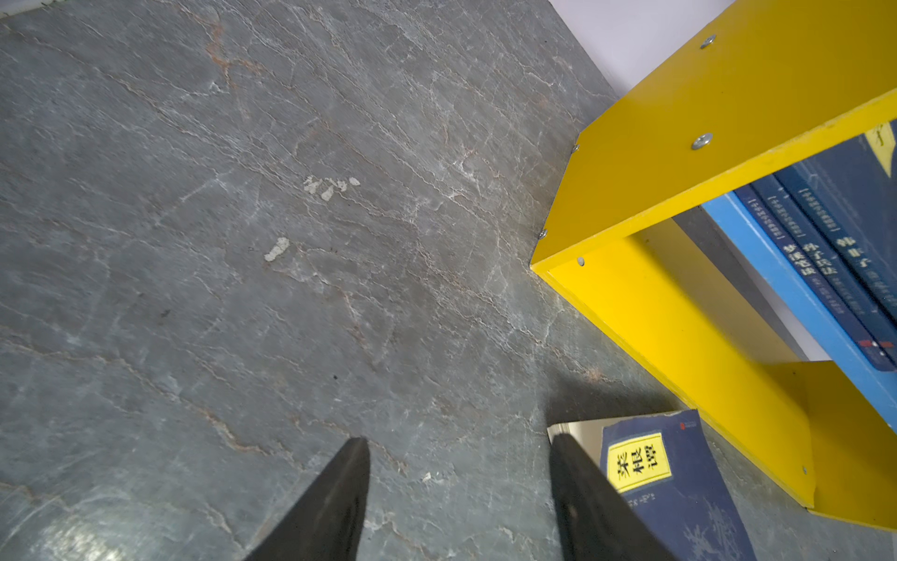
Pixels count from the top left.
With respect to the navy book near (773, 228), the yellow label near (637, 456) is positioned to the left in the frame.
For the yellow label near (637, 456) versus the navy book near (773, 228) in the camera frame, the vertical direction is down.
